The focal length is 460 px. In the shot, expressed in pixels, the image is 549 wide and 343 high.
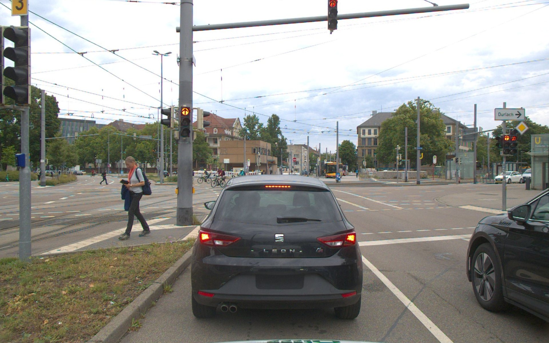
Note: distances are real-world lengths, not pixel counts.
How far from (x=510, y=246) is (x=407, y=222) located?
1025cm

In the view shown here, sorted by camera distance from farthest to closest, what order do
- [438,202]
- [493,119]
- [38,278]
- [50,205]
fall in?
[438,202] > [50,205] > [493,119] > [38,278]

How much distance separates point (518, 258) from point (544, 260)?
1.54 feet

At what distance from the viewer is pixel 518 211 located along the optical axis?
14.8 feet

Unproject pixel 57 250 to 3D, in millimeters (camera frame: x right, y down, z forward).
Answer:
(-4297, 1512, 8960)

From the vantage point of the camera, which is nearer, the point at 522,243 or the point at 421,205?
the point at 522,243

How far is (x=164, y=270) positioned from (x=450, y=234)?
26.7ft

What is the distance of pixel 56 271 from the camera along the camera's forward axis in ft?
21.3

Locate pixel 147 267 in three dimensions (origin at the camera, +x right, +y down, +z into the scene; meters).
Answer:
(-1.90, 1.36, 6.68)

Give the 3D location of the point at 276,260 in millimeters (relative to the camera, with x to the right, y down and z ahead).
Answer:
(-27, 797, 4215)

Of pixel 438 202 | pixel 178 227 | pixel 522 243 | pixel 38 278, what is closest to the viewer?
pixel 522 243

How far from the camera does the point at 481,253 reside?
5.55 meters

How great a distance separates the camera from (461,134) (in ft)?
176

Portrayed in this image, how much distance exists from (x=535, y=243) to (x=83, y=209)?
1875 cm

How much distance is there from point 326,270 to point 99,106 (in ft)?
89.1

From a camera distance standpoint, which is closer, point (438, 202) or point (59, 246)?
point (59, 246)

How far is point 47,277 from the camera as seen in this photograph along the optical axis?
20.4ft

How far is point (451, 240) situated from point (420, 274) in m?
4.05

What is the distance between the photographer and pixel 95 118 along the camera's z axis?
117 ft

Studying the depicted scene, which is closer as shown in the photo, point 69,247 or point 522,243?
point 522,243

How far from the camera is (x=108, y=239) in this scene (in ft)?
34.2

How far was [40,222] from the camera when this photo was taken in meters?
14.6

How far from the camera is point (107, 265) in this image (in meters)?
6.95
